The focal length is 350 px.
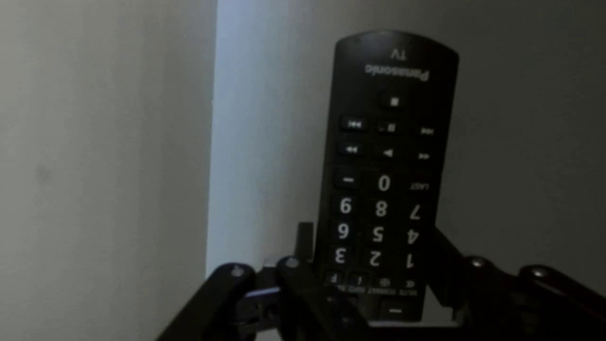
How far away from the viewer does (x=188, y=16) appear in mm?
202

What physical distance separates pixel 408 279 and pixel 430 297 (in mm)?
48

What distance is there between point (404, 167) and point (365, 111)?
2.7 cm

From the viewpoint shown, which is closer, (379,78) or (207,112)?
(379,78)

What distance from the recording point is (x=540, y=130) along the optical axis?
0.212 meters

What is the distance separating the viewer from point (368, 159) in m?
0.136

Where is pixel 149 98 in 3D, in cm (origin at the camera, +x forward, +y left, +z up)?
(20.8, 9.3, 4.4)

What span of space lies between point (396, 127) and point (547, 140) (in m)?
0.136

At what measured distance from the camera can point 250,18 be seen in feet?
0.738

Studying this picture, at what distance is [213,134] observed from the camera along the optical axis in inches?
9.39

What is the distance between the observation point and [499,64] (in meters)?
0.209

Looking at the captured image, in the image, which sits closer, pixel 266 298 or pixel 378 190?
pixel 266 298

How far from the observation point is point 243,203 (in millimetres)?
245

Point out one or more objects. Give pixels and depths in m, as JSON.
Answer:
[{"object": "remote", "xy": [383, 189], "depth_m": 0.137}]

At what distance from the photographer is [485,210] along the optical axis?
0.224m

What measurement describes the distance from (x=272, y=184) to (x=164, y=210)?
0.234 ft

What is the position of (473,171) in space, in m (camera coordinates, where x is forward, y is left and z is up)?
(0.222, -0.107, 0.000)

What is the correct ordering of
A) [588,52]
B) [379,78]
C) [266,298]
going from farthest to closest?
[588,52] > [379,78] > [266,298]
